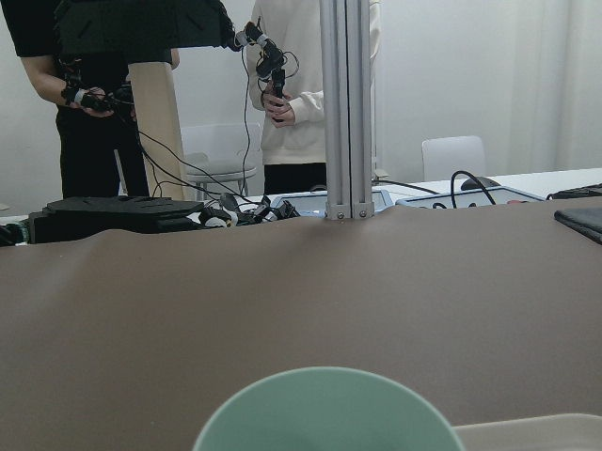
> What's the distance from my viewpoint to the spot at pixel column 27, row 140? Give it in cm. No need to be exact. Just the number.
236
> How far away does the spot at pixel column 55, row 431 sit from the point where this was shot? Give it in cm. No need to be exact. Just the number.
26
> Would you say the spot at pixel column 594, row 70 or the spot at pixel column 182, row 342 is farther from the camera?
spot at pixel column 594, row 70
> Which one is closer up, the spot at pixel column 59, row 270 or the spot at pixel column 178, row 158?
spot at pixel column 59, row 270
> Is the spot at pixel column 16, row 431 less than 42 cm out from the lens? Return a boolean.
True
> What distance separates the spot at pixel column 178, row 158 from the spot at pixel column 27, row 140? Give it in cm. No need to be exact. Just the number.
170
